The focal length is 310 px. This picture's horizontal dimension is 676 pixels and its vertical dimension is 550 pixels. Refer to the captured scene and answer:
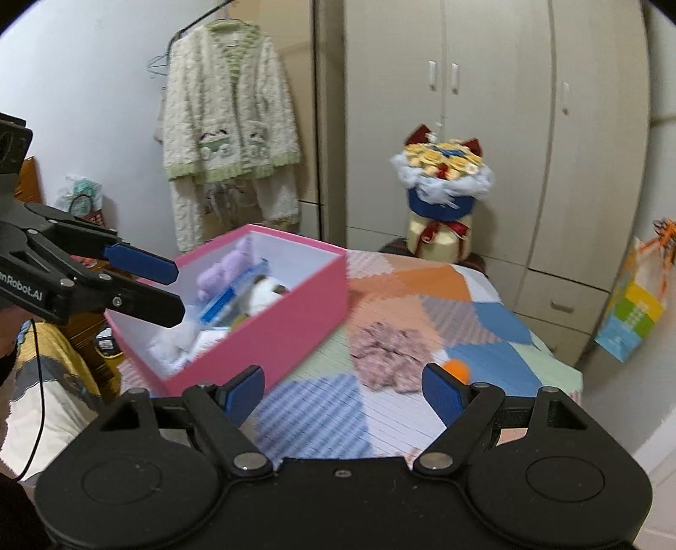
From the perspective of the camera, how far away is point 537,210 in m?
0.84

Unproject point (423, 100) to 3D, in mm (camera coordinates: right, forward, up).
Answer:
(260, 840, 636)

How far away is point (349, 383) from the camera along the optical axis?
1.233 ft

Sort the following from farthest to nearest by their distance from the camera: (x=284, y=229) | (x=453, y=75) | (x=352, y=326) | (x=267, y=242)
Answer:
(x=284, y=229), (x=453, y=75), (x=267, y=242), (x=352, y=326)

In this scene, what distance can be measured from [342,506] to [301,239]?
1.408 feet

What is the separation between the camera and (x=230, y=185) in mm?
1507

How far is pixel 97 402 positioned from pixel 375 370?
1037 mm

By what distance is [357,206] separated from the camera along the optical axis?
115.7cm

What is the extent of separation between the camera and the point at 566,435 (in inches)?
2.13

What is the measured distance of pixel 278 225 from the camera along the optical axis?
139.5 cm

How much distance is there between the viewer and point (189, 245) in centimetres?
110.7

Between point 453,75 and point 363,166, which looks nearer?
point 453,75

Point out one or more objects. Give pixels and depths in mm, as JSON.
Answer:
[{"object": "pink floral scrunchie", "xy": [389, 356], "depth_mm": 369}, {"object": "flower bouquet", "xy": [444, 186], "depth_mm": 708}, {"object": "pink box", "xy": [271, 334], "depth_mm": 327}, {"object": "patchwork-covered table", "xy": [380, 423], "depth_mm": 325}, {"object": "purple plush", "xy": [222, 269], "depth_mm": 452}, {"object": "white-and-brown plush", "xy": [264, 294], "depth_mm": 416}]

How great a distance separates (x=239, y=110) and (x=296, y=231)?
0.66 meters

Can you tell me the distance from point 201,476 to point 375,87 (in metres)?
1.13

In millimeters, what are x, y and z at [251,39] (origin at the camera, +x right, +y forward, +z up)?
(-347, 864, 990)

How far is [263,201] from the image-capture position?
1344 mm

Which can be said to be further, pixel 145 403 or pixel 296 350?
pixel 296 350
